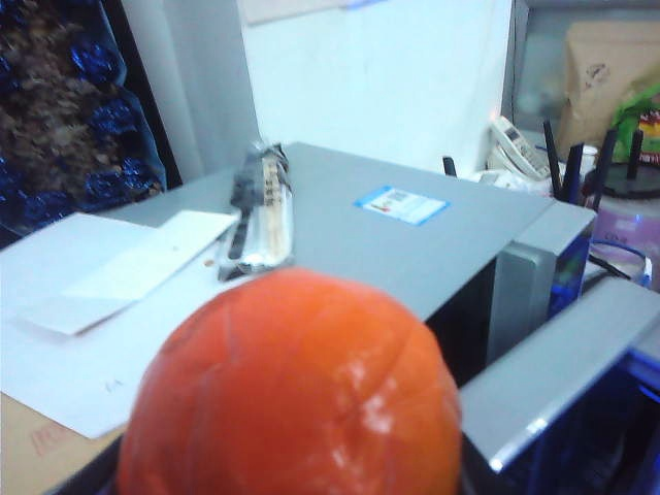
Input: what depth is the spot at pixel (211, 336) at
Use inches.
Output: About 3.5 inches
Input: depth from camera for the spot at pixel (425, 272)
Use inches.
Output: About 11.4 inches
Input: What distance separates the spot at pixel (341, 479) from the spot at pixel (211, 336) in inches?
Output: About 1.4 inches
Input: Give me the direct distance from the spot at pixel (425, 272) to the spot at pixel (80, 286). Use inches.
Output: About 8.5 inches
Input: I'm wondering how far the spot at pixel (405, 290) is from the spot at pixel (210, 97). Use inches.
Output: About 19.7 inches
